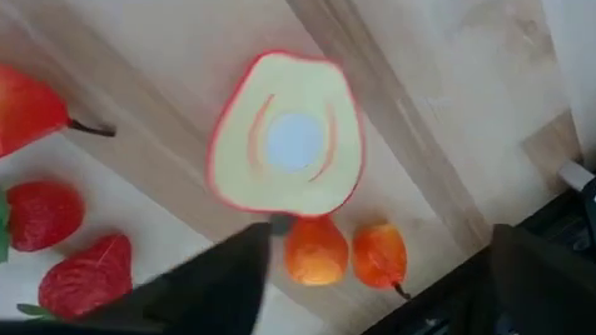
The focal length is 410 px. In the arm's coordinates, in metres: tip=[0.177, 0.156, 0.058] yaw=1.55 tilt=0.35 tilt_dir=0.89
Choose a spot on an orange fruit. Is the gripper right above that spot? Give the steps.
Orange fruit: pixel (316, 248)
Spot straight below the gripper: (334, 150)
Offset right in the image ~ -0.009 m
Offset up in the image ~ -0.047 m
Image right, in the arm's axes = (cos(yaw), sin(yaw)) = (cos(1.55), sin(1.55)) = (0.021, 1.000)
Image up, in the arm's axes = (-sin(yaw), cos(yaw)) = (-1.000, 0.021)
Move = offset right * image right + offset up * image up = -0.009 * (0.021, 1.000) + (-0.047) * (-1.000, 0.021) = (0.047, -0.010) m
Goal = tip + move = (0.177, 0.156) + (0.047, -0.010) = (0.224, 0.146) m
Length of the move = sqrt(0.047**2 + (-0.010)**2) = 0.048 m
Lined up (within 0.02 m)? 0.048 >= 0.02, so no
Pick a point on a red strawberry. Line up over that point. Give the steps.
Red strawberry: pixel (30, 216)
Spot straight below the gripper: (334, 150)
Offset right in the image ~ -0.105 m
Offset up in the image ~ -0.012 m
Image right, in the arm's axes = (cos(yaw), sin(yaw)) = (cos(1.55), sin(1.55)) = (0.021, 1.000)
Image up, in the arm's axes = (-sin(yaw), cos(yaw)) = (-1.000, 0.021)
Move = offset right * image right + offset up * image up = -0.105 * (0.021, 1.000) + (-0.012) * (-1.000, 0.021) = (0.010, -0.105) m
Goal = tip + move = (0.177, 0.156) + (0.010, -0.105) = (0.187, 0.051) m
Length of the move = sqrt(0.010**2 + (-0.105)**2) = 0.105 m
Lined up already (within 0.02 m)? 0.105 >= 0.02, so no
